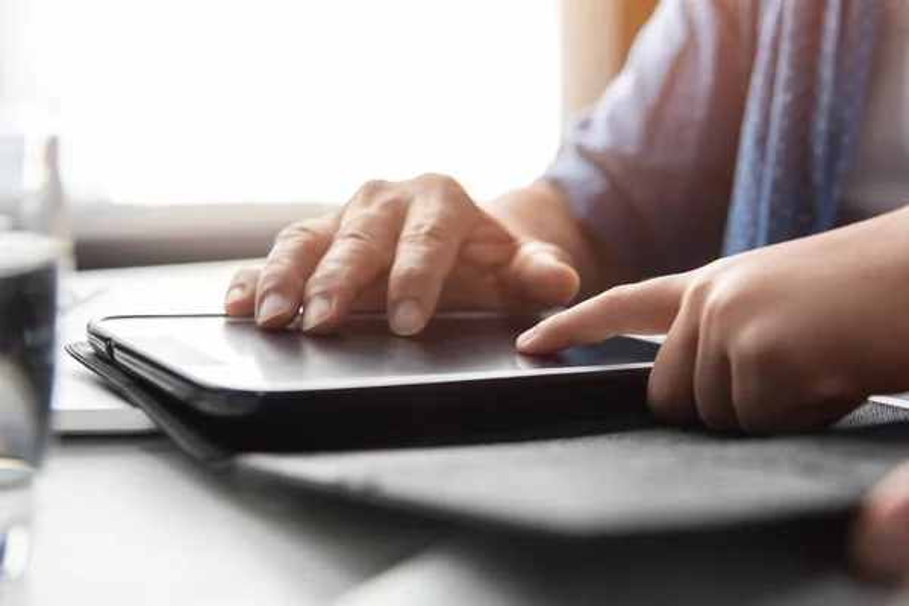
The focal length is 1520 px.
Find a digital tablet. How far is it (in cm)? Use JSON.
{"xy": [356, 362], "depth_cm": 55.7}
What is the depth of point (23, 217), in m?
0.47
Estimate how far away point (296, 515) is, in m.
0.48
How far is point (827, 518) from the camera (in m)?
0.42
